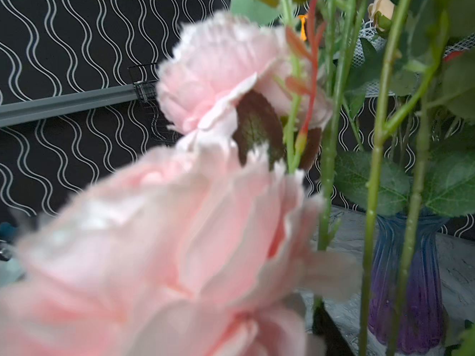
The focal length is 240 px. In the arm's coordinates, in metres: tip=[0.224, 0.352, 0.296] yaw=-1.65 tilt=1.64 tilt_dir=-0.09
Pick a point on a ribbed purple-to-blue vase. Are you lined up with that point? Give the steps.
Ribbed purple-to-blue vase: at (421, 335)
Where the gripper would land if lowered vertically: below the image
Offset right in the image: about 0.166 m
Offset up in the image: about 0.152 m
Image right, in the arm's axes = (cos(yaw), sin(yaw)) = (cos(-1.65), sin(-1.65)) = (-0.079, -0.997)
Image up, in the arm's axes = (-sin(yaw), cos(yaw)) = (0.997, -0.079)
Move = offset right * image right + offset up * image up = 0.166 * (-0.079, -0.997) + 0.152 * (0.997, -0.079) = (0.138, -0.178) m
Goal = tip + move = (0.224, 0.352) + (0.138, -0.178) = (0.362, 0.174) m
Length of the move = sqrt(0.138^2 + (-0.178)^2) = 0.225 m
Lined up (within 0.02 m)? 0.225 >= 0.02, so no
